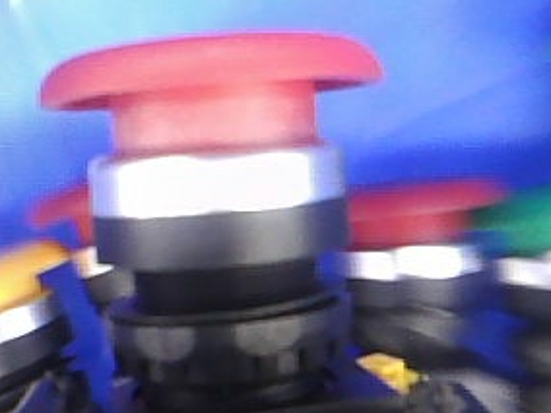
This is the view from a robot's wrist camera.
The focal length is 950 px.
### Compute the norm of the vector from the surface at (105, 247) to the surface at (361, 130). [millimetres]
124

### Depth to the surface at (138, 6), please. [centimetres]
22.4

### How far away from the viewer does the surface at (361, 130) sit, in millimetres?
227

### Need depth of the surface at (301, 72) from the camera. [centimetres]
10.6

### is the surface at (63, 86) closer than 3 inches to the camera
nope

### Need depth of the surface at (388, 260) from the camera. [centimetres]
19.7

